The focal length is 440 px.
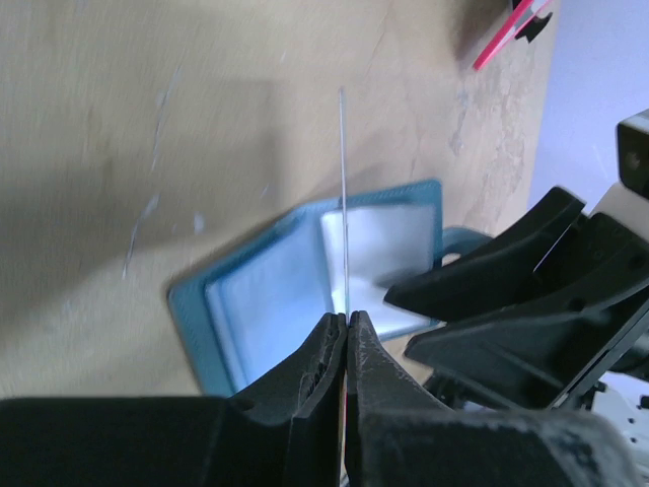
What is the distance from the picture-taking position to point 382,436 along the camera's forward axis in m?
0.03

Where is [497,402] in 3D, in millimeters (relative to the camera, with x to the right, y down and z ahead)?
(88, 81, 213)

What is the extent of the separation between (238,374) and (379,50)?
193 millimetres

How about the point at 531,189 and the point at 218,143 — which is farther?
the point at 531,189

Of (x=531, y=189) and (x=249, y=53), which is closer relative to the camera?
(x=249, y=53)

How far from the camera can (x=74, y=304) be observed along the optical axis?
0.482ft

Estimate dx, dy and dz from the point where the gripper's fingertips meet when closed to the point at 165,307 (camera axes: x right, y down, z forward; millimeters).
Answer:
(-69, -2, 26)

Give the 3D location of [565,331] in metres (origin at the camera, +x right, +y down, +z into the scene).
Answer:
(0.117, 0.043, 0.200)

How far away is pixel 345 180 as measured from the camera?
0.826ft

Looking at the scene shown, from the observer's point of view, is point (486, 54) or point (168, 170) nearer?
point (168, 170)

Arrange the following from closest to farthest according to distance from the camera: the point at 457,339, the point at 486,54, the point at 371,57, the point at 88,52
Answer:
the point at 88,52 → the point at 457,339 → the point at 371,57 → the point at 486,54

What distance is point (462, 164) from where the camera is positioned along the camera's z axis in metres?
0.40

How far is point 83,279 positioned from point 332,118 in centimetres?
14.0

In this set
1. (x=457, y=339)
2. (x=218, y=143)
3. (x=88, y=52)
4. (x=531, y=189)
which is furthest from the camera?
(x=531, y=189)

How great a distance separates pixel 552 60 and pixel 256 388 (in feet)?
2.34

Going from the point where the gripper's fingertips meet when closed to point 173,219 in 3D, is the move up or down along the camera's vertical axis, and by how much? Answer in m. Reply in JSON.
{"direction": "up", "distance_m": 0.035}

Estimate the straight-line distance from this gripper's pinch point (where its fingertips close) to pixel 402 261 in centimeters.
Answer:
10.2

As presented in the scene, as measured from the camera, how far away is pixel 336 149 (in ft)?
0.79

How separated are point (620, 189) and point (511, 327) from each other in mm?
104

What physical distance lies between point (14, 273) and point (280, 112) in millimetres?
118

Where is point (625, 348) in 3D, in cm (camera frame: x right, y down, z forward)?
(14.8, 5.2, 19.8)

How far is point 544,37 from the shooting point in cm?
55.5

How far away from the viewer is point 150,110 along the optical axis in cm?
15.3

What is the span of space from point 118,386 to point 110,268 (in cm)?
4.5

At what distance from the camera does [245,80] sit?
0.597ft

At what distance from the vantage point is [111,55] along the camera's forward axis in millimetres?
139

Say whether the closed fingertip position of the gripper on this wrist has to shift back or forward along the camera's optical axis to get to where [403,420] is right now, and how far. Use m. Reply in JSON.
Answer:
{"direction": "back", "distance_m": 0.116}
